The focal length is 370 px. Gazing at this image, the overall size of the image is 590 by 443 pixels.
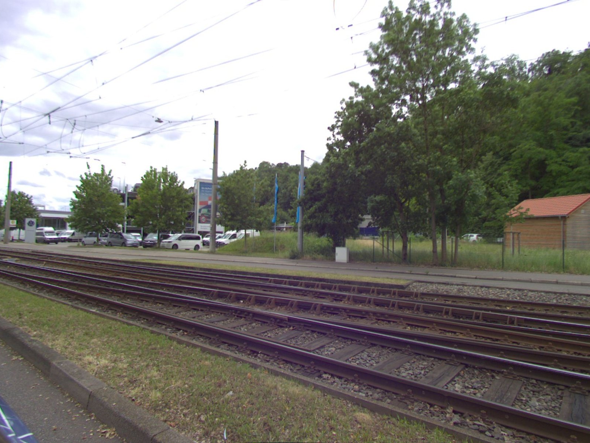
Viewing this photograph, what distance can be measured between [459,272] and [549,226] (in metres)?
17.3

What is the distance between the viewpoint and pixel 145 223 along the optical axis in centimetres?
3756

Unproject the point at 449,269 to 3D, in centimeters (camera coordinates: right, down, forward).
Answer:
(842, 254, 2027)

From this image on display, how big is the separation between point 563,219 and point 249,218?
24.7 meters

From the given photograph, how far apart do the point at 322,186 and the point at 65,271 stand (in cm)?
1560

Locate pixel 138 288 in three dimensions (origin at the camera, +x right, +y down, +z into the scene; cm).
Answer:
(-477, 196, 1109)

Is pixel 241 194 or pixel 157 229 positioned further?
pixel 157 229

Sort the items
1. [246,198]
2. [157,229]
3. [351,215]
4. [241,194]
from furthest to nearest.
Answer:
[157,229] > [246,198] > [241,194] > [351,215]

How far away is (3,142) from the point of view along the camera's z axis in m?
17.4

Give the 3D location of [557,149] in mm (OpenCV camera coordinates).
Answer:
(35542, -9523, 50657)

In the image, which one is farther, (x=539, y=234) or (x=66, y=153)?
(x=539, y=234)

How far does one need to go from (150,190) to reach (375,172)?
2656 centimetres

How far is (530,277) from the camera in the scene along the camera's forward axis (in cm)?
1643

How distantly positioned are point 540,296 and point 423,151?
12767mm

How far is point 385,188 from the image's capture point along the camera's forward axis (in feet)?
68.7

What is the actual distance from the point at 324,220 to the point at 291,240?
400 inches

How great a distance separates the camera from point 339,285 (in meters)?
12.2

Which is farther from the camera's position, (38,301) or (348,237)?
(348,237)

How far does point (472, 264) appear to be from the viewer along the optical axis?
67.4 ft

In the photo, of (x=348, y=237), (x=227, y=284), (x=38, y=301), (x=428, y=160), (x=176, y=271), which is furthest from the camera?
(x=348, y=237)

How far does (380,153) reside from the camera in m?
17.9

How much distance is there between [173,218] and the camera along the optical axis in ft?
132

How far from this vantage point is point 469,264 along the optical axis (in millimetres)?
20565
